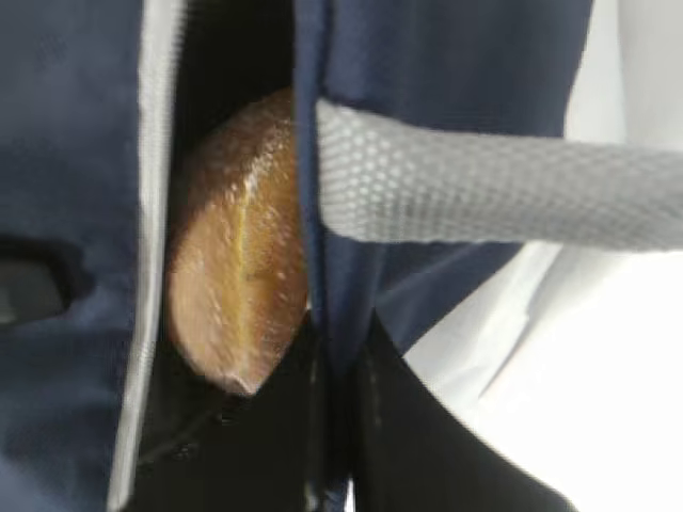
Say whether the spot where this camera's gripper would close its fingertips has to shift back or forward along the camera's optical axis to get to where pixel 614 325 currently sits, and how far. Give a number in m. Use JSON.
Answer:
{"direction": "forward", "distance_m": 0.119}

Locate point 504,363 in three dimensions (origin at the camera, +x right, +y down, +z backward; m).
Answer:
(0.087, 0.069, -0.285)

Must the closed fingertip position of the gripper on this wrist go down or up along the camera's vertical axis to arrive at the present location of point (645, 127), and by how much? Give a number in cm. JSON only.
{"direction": "up", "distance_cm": 7.0}

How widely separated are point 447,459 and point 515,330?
224mm

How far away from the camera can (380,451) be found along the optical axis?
0.221 ft

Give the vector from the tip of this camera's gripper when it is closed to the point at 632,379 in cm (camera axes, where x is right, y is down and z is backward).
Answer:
(13.1, 3.9, -11.6)

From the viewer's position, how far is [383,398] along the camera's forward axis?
0.267ft

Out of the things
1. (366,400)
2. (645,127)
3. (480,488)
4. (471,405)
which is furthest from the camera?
(471,405)

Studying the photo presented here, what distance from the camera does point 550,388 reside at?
26.7cm

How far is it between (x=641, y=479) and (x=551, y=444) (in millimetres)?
43

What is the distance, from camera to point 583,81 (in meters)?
0.23

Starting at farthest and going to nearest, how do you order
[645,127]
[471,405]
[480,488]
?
1. [471,405]
2. [645,127]
3. [480,488]

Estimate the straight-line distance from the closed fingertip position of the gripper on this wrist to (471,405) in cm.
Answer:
20.8

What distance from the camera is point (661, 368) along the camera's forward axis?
228 millimetres

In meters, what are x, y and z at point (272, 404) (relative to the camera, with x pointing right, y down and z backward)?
(-0.011, 0.026, -0.080)

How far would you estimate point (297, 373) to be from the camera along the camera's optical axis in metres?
0.09

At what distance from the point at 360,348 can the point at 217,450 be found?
0.116ft

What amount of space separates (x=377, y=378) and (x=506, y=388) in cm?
22.2

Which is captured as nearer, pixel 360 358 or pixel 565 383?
pixel 360 358

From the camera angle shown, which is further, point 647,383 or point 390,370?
point 647,383

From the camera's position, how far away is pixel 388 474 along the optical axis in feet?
0.20

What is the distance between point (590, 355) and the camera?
0.25 meters

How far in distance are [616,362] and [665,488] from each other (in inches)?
2.27

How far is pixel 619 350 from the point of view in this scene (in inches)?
9.46

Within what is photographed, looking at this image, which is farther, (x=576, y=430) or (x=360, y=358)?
(x=576, y=430)

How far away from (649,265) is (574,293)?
0.118 ft

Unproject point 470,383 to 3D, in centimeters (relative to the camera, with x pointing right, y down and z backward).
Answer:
(7.0, 8.2, -29.3)
